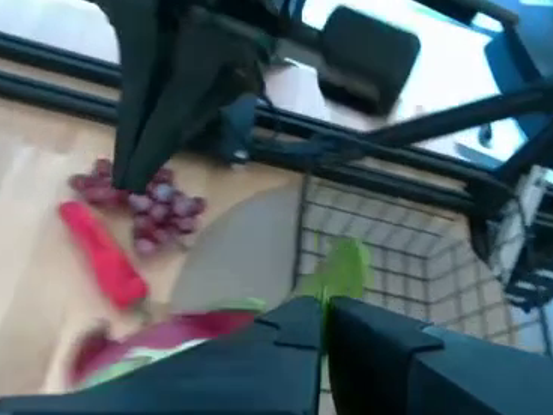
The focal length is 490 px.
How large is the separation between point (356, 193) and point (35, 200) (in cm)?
35.9

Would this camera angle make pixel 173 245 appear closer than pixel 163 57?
No

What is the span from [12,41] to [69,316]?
348mm

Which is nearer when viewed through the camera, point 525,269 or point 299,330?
point 299,330

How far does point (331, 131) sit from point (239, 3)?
41.6 cm

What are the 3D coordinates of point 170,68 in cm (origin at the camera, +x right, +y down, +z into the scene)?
(-4.8, -6.3, 22.4)

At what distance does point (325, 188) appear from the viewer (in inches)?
23.42

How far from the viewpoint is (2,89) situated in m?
0.54

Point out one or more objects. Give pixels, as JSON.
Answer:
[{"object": "leaf", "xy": [340, 268]}]

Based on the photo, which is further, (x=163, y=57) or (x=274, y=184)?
(x=274, y=184)

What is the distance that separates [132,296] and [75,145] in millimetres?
208

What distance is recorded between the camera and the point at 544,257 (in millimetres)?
643

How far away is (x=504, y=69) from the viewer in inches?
52.78

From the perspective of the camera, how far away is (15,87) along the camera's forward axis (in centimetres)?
54.3

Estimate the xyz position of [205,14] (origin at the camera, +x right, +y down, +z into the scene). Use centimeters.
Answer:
(-3.1, -8.3, 21.5)

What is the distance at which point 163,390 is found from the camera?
0.05 m

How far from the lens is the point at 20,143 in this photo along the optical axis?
519mm

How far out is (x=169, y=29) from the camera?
8.59 inches
